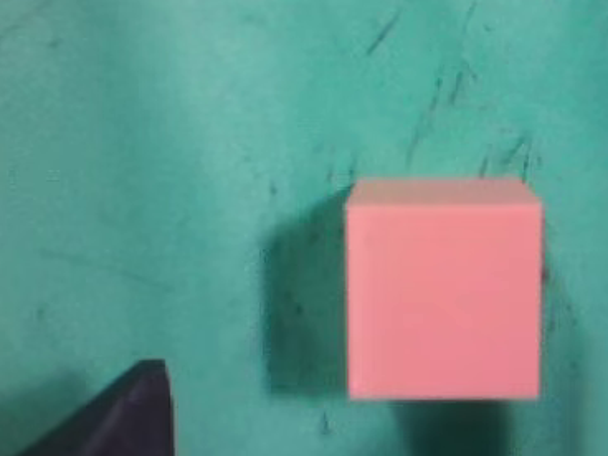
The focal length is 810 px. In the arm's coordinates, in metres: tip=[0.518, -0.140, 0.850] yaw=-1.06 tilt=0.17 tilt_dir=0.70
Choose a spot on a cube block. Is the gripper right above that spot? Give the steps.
Cube block: pixel (446, 286)
Where the gripper would land: (399, 353)
Error right in the picture ≈ 0.007 m
Error up in the picture ≈ 0.010 m
Picture right, in the arm's axes = (cos(yaw), sin(yaw)) = (cos(-1.06), sin(-1.06)) = (0.489, -0.872)
Picture up, in the arm's axes = (-sin(yaw), cos(yaw)) = (0.872, 0.489)
Move = error right × picture right + error up × picture up = 0.007 × (0.489, -0.872) + 0.010 × (0.872, 0.489) = (0.012, -0.001) m
New position = tip + move = (0.518, -0.140) + (0.012, -0.001) = (0.530, -0.141) m
Distance to move = √(0.012² + (-0.001)²) = 0.012 m
Lined up (within 0.02 m)? 0.012 < 0.02, so yes
